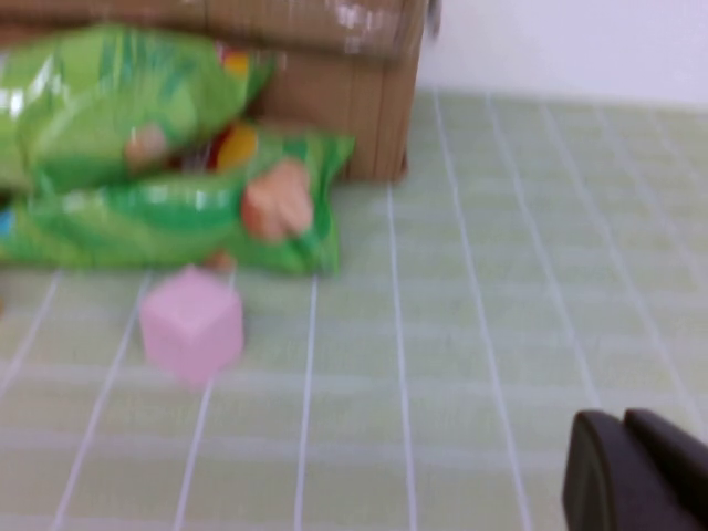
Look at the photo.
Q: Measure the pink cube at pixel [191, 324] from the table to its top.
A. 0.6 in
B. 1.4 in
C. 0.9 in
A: B. 1.4 in
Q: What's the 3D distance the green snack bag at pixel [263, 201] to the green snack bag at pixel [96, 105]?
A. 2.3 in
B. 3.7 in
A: B. 3.7 in
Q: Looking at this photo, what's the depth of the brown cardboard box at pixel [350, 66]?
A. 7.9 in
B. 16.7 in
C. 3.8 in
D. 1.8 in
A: B. 16.7 in
